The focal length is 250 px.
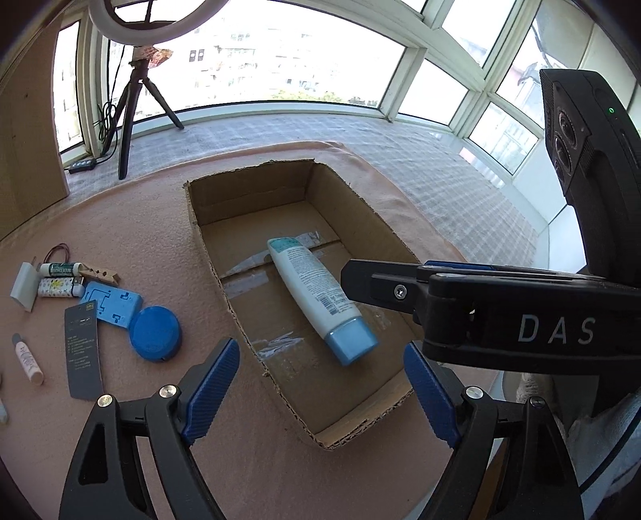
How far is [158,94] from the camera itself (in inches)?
10.77

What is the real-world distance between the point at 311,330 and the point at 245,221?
15.1 cm

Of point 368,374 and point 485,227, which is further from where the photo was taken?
point 485,227

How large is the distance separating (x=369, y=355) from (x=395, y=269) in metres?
0.152

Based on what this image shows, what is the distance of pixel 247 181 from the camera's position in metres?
0.256

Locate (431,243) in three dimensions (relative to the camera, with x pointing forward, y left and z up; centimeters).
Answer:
(36.9, -17.7, 4.8)

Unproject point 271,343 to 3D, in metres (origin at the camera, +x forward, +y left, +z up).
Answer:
(0.208, 0.045, -0.062)

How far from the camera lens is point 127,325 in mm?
169

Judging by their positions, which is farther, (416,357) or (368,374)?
(368,374)

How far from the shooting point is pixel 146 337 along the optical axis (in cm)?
16.5

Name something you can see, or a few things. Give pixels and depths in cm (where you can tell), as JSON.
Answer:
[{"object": "blue round lid", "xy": [155, 334], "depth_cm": 17.0}, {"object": "dark card", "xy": [82, 352]}, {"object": "open cardboard box", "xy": [198, 223]}, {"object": "light-blue cap", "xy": [352, 341], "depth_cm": 19.3}, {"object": "small pink tube", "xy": [28, 356]}]

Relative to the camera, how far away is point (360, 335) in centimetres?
20.0

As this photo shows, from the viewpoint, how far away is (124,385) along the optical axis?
0.474 ft

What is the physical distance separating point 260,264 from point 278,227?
0.058m

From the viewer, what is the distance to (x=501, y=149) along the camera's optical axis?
103.9 cm

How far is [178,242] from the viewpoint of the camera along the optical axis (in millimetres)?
242

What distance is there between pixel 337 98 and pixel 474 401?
829 mm

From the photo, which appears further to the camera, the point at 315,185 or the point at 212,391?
the point at 315,185
